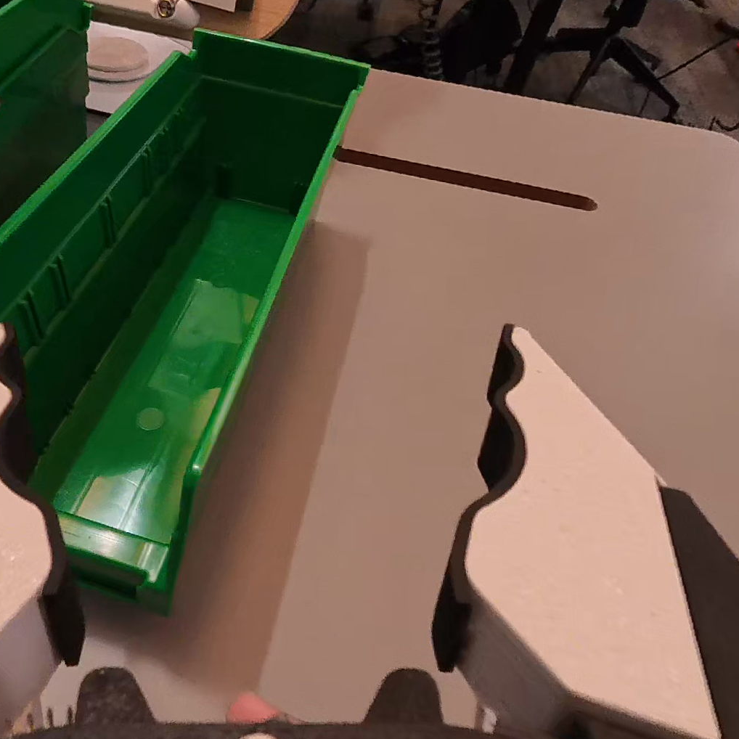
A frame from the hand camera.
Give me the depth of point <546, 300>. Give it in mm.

399 millimetres.

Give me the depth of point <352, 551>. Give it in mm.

258 millimetres.

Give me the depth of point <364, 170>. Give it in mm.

456 millimetres.

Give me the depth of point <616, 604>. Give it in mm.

74 millimetres.

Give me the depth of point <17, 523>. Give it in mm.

69 millimetres.

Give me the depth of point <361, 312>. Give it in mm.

355 millimetres.

